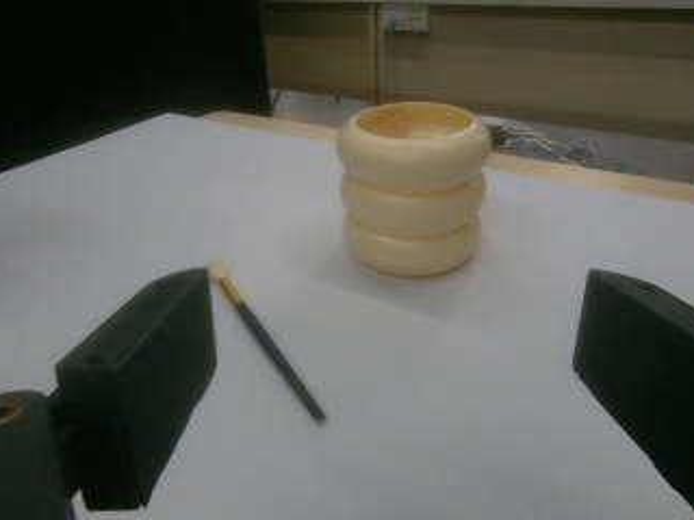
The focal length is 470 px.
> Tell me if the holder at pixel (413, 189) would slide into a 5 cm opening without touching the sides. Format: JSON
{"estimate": false}
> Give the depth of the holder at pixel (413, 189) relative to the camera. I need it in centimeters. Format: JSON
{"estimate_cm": 29.1}
